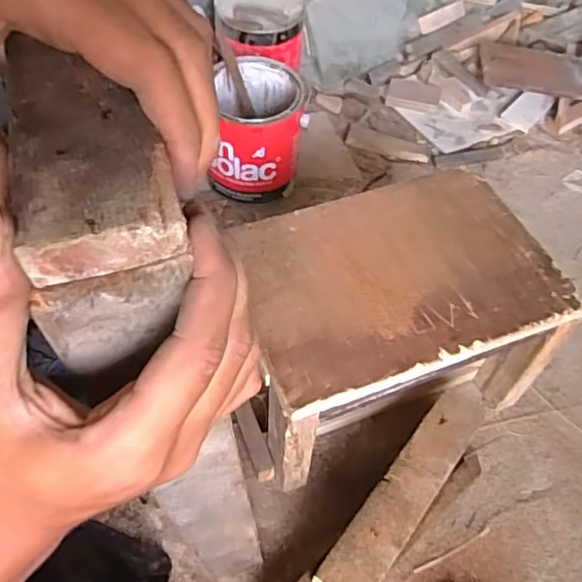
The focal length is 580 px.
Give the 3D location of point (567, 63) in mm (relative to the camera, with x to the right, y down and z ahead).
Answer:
(523, -423, 1146)

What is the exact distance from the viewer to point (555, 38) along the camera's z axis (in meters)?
1.268

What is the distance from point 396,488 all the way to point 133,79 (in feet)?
1.678

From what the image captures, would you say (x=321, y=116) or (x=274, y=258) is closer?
(x=274, y=258)

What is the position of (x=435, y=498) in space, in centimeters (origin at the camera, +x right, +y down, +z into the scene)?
(15.8, 23.0, 62.0)

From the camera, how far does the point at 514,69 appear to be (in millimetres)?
1129

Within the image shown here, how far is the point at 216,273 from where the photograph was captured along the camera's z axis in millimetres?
192

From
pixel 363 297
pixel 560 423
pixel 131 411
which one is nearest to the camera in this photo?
pixel 131 411

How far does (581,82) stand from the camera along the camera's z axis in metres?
1.120

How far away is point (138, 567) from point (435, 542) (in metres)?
0.334

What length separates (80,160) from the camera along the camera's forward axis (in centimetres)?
19.2

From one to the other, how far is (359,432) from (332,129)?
0.574 metres

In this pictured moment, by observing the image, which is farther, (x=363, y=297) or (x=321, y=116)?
(x=321, y=116)

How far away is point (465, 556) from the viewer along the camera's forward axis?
24.62 inches

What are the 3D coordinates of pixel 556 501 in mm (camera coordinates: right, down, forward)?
(316, 252, 670)

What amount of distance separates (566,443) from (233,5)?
84.3 centimetres

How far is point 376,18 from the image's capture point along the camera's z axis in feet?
3.697

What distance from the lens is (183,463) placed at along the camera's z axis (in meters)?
0.205

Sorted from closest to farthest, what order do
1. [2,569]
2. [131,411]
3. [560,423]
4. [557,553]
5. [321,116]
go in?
[131,411], [2,569], [557,553], [560,423], [321,116]

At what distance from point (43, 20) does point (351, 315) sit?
41.0cm

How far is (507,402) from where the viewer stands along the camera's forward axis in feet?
2.373

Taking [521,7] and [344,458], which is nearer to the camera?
[344,458]

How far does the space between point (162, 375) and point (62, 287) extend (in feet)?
0.138
